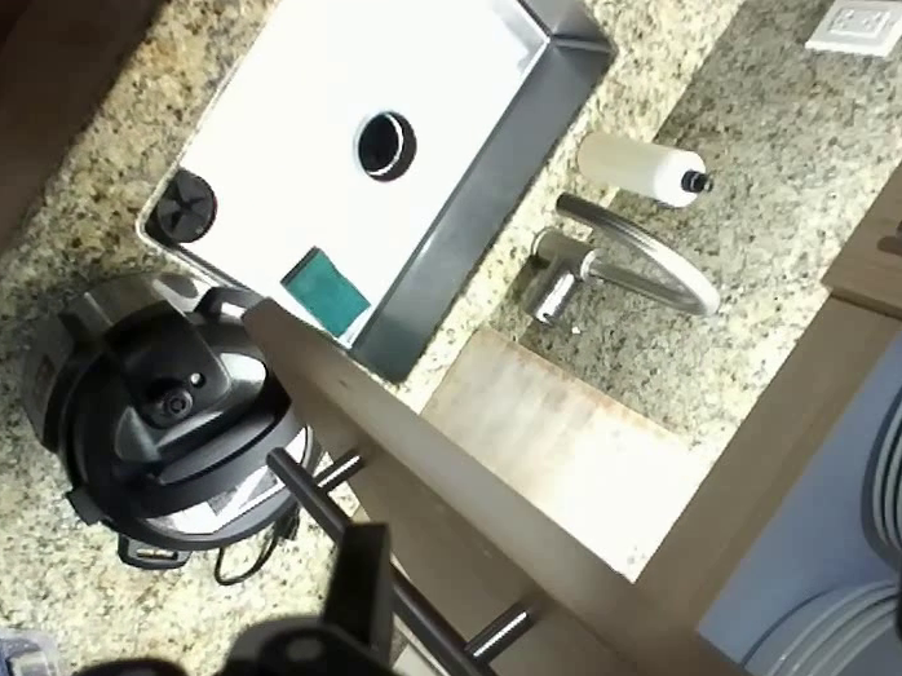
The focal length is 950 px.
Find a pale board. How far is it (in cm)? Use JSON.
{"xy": [561, 446], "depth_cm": 110.2}
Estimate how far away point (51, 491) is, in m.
1.029
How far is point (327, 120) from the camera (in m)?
1.191
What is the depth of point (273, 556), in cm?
122.4
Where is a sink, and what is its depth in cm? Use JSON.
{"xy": [472, 213], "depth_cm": 126.6}
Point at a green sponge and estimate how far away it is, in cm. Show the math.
Location: (325, 295)
Opposite edges: (297, 264), (354, 321)
Span in pixels = sqrt((354 - 297)^2 + (321 - 264)^2) = 81 px
Physical span: about 10.9 cm
Depth = focal length * physical span / span in pixels = 950 * 10.9 / 81 = 127.8 cm
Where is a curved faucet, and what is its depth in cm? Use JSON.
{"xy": [639, 237], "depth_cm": 91.6}
